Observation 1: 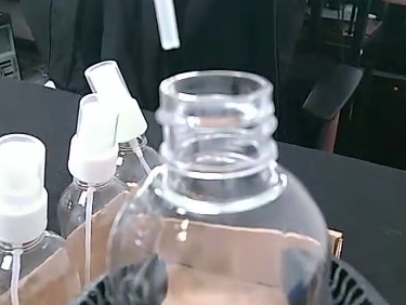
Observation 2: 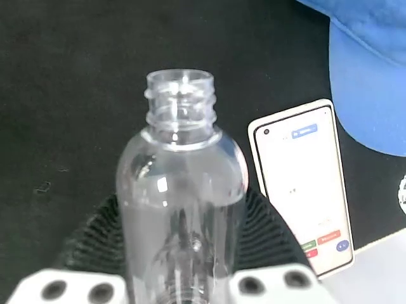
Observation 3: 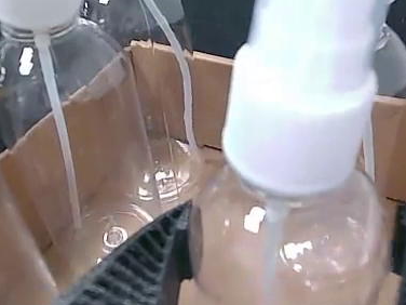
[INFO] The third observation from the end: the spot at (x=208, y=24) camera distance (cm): 64.8
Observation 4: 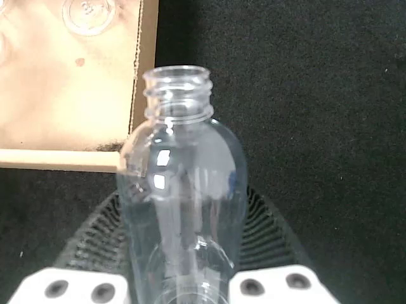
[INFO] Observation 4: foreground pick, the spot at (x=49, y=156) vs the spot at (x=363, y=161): spot at (x=49, y=156)
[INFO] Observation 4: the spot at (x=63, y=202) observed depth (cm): 18.4
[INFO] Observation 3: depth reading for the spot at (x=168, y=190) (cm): 21.7
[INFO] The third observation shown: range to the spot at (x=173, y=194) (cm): 21.8
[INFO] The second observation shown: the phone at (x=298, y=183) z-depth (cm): 24.3
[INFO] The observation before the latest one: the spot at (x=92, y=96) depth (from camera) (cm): 14.3
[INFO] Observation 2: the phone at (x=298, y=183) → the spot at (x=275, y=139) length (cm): 4.6
